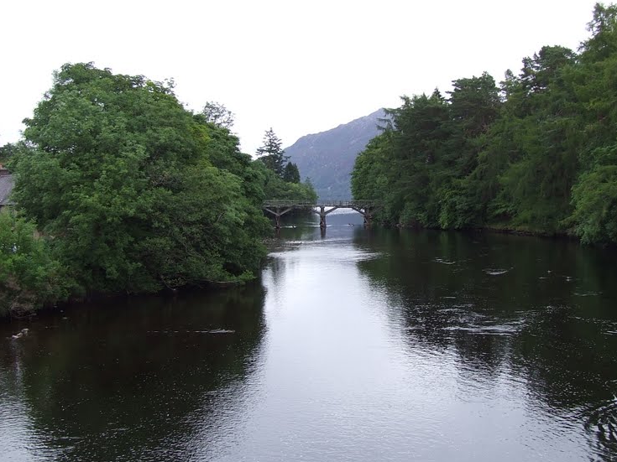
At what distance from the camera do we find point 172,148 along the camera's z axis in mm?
41191

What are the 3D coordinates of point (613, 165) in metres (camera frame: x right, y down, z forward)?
(23.59, -5.07, 48.25)

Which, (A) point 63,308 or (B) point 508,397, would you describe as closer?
(B) point 508,397

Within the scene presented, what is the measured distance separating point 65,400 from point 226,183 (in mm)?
23622

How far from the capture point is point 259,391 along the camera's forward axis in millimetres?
20948

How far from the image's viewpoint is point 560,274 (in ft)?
137

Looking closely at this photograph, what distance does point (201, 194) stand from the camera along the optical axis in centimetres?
3954

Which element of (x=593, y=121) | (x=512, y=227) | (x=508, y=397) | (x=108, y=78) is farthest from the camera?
(x=512, y=227)

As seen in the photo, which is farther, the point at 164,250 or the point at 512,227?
the point at 512,227

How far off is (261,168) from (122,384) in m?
45.2

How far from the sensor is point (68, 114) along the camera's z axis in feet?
120

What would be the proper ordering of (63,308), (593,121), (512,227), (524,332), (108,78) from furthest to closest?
(512,227) > (593,121) > (108,78) > (63,308) > (524,332)

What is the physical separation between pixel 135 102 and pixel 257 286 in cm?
1415

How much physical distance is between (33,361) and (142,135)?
58.7 ft

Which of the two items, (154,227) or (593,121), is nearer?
(154,227)

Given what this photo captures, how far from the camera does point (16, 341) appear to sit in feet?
91.0

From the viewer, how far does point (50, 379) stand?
74.5ft

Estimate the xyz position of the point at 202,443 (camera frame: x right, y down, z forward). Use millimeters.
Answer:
(-2849, 5757, 17043)

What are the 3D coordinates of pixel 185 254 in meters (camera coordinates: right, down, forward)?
(-7.56, 1.46, 39.19)

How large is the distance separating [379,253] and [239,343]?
3389 centimetres

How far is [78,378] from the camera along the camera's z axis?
22.8m

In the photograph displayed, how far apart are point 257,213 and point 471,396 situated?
30750 millimetres

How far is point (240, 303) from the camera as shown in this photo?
36.3 meters
